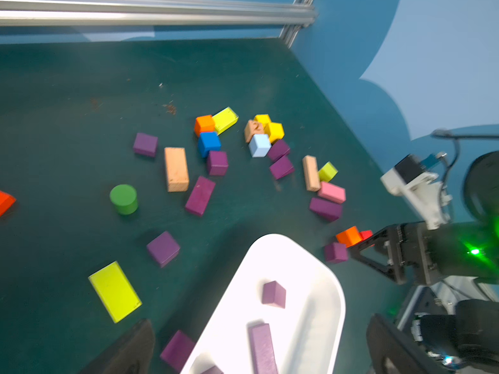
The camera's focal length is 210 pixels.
1. Along the gripper's forward direction, how far do the fingertips have left to the purple cube at (162, 248)? [cm] No need to be exact. Answer in JSON.
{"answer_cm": 15}
2. Follow the gripper's pointing line: does it get within 2.9 centimetres of the small dark purple matte brick at (217, 156)? Answer in JSON.
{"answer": false}
3. how far forward along the tool axis is the small dark purple matte brick at (217, 156) relative to the finger tips
[cm] No need to be exact. Answer in JSON.
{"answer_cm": 29}
4. Checking alignment with the purple cube at (162, 248): does the arm go left or right? Answer in JSON.
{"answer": "left"}
